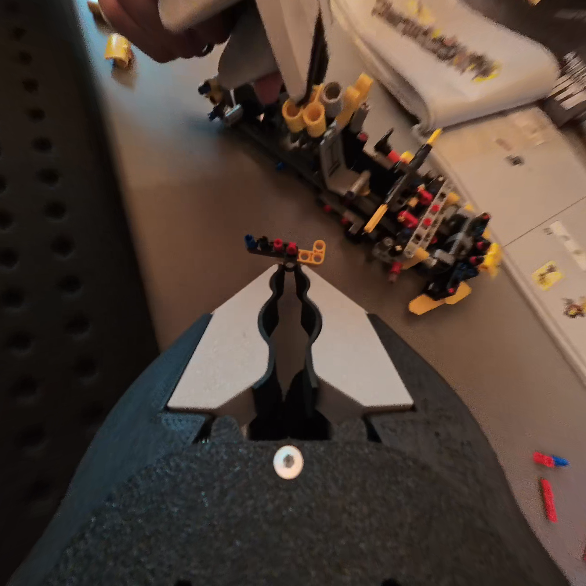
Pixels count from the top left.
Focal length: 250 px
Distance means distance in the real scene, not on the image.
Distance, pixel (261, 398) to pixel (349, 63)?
approximately 322 millimetres
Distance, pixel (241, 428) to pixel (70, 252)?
approximately 131 millimetres
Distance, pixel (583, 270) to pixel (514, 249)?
approximately 80 millimetres
